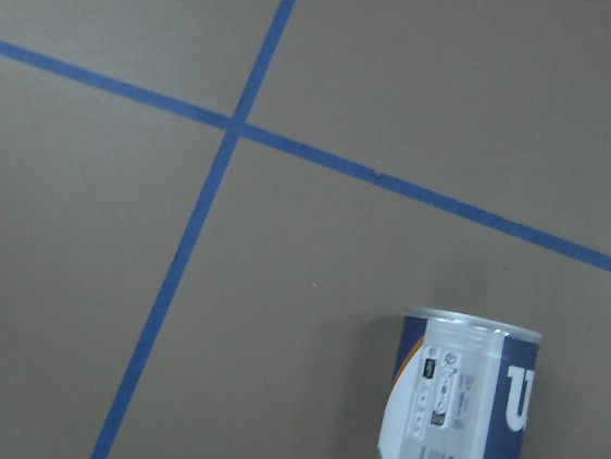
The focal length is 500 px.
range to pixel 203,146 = 14 in
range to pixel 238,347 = 13 in
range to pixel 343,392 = 12 in
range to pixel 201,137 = 14 in
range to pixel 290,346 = 13 in
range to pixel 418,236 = 13 in
